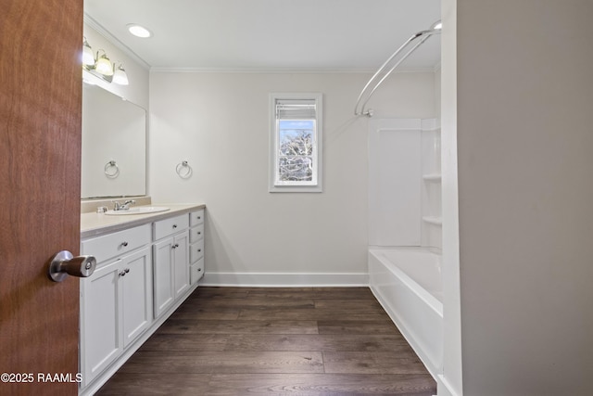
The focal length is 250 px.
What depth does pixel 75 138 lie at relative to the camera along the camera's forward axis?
56 cm

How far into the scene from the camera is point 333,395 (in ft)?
4.32

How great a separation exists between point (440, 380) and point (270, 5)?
2.40m

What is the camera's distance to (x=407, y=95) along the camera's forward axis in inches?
108

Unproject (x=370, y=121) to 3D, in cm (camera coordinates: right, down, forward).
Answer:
(79, -83, 274)

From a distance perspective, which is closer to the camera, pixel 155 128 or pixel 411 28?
pixel 411 28

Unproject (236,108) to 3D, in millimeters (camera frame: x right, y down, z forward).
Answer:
(-638, -960, 2723)

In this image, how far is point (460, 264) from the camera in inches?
37.7

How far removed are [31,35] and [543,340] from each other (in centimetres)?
172

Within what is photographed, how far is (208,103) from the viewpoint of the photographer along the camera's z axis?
8.93 ft

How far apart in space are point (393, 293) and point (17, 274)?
2.13 m

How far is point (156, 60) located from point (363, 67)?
2.12 meters

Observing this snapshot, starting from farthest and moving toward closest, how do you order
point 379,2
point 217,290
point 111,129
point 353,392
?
point 217,290 > point 111,129 > point 379,2 > point 353,392

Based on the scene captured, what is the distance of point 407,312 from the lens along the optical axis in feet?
5.86

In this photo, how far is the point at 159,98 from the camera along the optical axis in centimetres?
272

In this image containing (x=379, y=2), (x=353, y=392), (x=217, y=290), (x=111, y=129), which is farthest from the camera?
(x=217, y=290)

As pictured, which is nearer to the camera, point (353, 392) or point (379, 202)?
point (353, 392)

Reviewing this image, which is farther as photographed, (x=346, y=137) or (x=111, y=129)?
(x=346, y=137)

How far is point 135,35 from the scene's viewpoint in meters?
2.14

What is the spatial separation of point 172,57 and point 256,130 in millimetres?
1046

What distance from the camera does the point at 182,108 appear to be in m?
2.72

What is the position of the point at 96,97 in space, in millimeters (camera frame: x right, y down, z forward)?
(-1573, -788, 2008)

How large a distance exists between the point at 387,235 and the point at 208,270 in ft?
6.48
